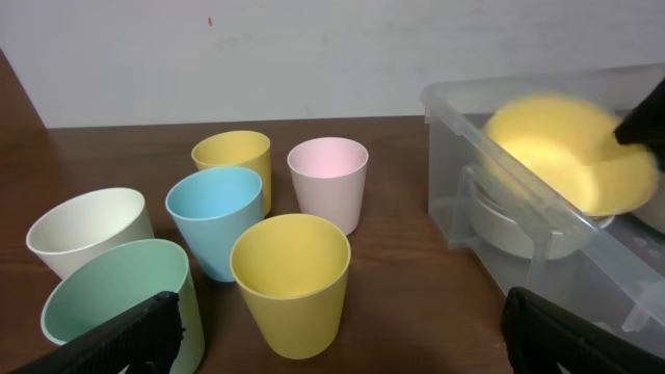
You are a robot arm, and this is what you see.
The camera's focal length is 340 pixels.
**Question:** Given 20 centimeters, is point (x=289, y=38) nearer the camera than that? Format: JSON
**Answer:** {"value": false}

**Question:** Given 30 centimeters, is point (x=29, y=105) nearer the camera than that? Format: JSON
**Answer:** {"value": false}

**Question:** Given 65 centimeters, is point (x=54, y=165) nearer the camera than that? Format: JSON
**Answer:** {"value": true}

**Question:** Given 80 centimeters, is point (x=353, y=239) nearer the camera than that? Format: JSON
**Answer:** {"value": true}

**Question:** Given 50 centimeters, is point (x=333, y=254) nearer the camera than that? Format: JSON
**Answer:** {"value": true}

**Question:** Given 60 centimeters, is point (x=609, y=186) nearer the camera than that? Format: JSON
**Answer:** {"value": true}

